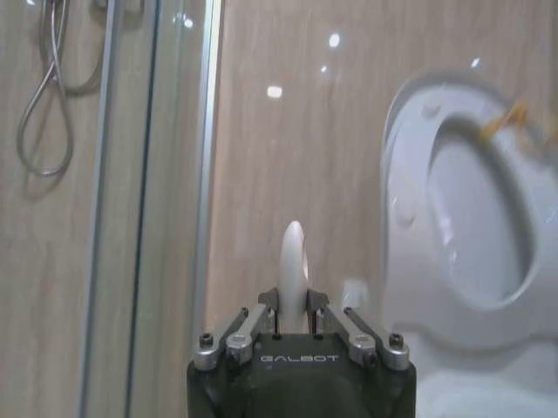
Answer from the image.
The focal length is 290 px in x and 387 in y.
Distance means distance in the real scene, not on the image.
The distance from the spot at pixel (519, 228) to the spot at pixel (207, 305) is 79.5 cm.
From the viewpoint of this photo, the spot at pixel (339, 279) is 87.7 cm away.
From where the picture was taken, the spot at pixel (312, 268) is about 87.3 cm away.
